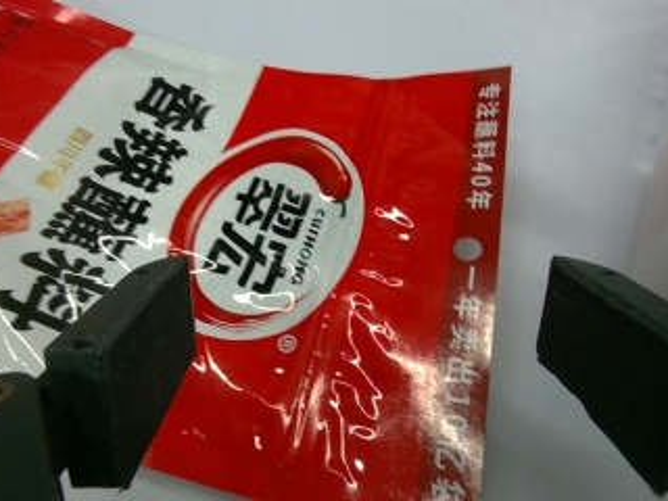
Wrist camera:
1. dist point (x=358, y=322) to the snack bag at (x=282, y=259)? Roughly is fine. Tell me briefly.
The 3D distance between point (x=358, y=322) and the snack bag at (x=282, y=259) comes to 3 cm.
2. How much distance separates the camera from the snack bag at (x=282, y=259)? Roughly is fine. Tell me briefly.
From where the picture was taken, the snack bag at (x=282, y=259) is about 14 cm away.
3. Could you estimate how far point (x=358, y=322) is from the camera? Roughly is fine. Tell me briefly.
The z-distance from the camera to point (x=358, y=322) is 13 cm.
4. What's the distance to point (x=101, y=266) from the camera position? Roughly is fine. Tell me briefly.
From the lens, point (x=101, y=266) is about 14 cm away.
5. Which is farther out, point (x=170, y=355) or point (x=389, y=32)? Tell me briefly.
In this photo, of point (x=170, y=355) and point (x=389, y=32), the more distant one is point (x=389, y=32).
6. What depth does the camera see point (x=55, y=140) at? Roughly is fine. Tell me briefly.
Measured from the camera, point (x=55, y=140) is 15 cm away.
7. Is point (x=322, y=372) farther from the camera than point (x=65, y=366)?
Yep
